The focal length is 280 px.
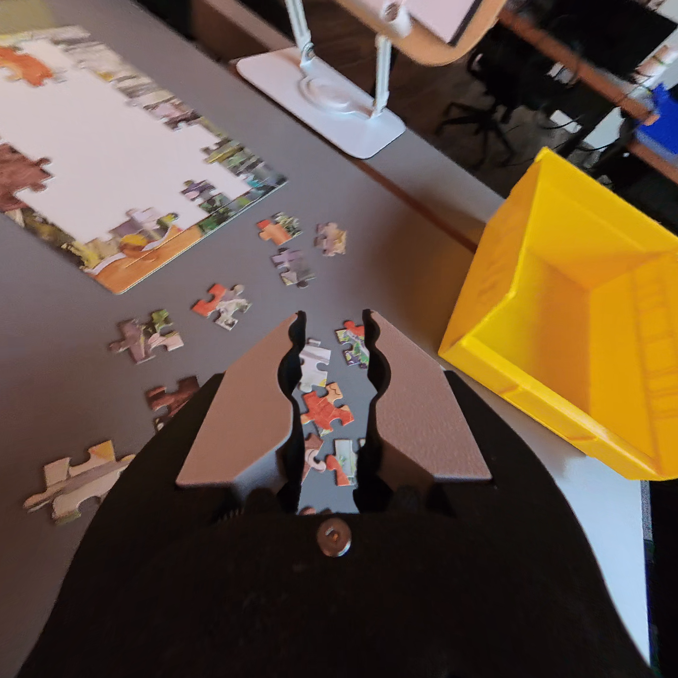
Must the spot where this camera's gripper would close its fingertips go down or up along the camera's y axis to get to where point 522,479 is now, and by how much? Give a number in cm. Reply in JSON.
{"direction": "down", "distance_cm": 4.4}

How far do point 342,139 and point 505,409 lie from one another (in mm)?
393

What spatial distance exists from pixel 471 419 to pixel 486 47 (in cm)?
165.3

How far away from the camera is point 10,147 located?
9.26 inches

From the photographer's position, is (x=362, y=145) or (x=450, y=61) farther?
(x=362, y=145)

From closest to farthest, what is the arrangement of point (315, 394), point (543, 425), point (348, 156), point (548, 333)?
point (315, 394), point (543, 425), point (548, 333), point (348, 156)

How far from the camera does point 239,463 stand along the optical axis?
0.218ft

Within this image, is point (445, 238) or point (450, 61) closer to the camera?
point (450, 61)

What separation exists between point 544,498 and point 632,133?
1.68 m

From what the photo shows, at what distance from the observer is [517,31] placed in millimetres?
1003

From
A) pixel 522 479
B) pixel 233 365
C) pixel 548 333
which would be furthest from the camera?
pixel 548 333

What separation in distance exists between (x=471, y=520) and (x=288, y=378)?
0.218 ft

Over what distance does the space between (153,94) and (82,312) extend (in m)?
0.28

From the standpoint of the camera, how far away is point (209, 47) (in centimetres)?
39.4

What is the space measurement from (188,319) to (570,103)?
1617 mm

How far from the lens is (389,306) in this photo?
0.955 feet

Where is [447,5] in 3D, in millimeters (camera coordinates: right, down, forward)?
(95, -291, 249)

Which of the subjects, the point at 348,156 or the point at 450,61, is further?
the point at 348,156

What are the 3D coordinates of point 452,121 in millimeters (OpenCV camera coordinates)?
(800, -1537, 2011)

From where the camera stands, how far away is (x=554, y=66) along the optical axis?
1.12 m

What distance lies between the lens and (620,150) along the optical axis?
1.20 meters

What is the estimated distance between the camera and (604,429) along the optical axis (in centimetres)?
23.5

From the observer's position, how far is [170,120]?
30.6 cm

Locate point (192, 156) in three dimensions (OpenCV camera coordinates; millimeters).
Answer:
(-151, -189, 294)

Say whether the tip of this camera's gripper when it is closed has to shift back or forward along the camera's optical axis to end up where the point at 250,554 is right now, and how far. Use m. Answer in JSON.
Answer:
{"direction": "back", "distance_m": 0.105}

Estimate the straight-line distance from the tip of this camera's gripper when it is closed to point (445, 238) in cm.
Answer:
28.5

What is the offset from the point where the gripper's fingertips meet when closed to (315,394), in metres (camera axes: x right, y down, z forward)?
(-0.017, 0.057, 0.073)
